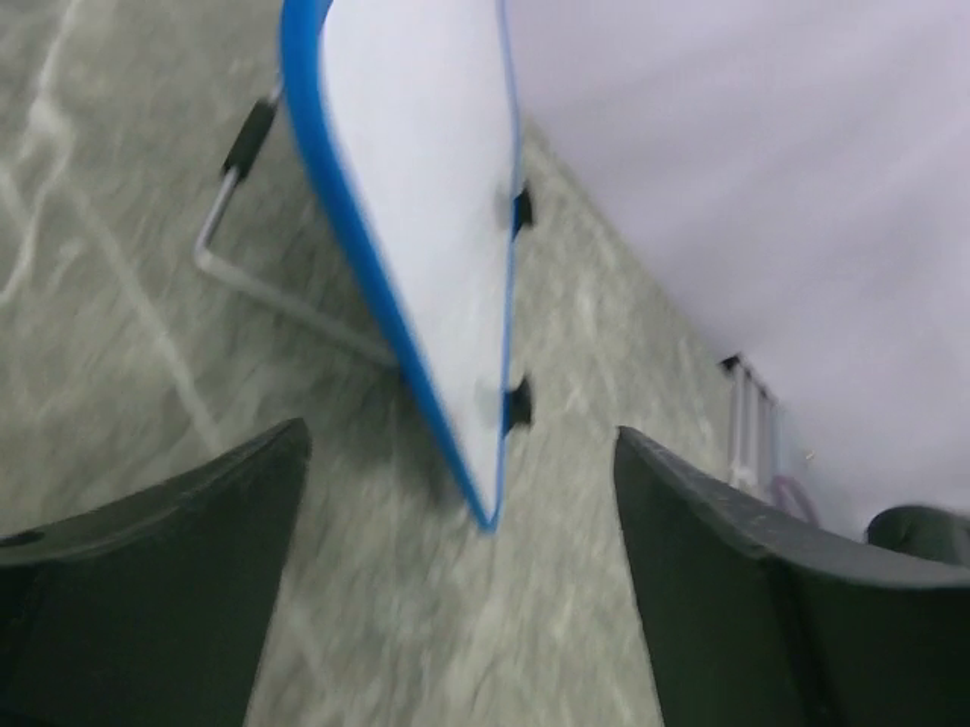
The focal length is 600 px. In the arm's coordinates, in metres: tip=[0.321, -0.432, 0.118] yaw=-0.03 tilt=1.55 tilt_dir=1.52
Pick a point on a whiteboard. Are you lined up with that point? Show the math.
Whiteboard: at (409, 137)
Going straight down, the gripper lands at: (278, 545)
Error right in the image ≈ -0.041 m (measured in the arm's xy plane; from this camera angle, the point appears right of the landing spot)
Error up in the image ≈ 0.060 m
Image right, in the arm's axes = (cos(yaw), sin(yaw)) = (cos(-0.03), sin(-0.03)) = (1.000, -0.030)
Image up, in the arm's axes = (-sin(yaw), cos(yaw)) = (0.030, 1.000)
Move = error right · image right + error up · image up = -0.041 · (1.000, -0.030) + 0.060 · (0.030, 1.000) = (-0.039, 0.061) m
Target = tip + move = (0.321, -0.432) + (-0.039, 0.061) = (0.282, -0.371) m
Length of the move = √((-0.039)² + 0.061²) = 0.072 m
Lined up (within 0.02 m)? 0.072 ≥ 0.02, so no
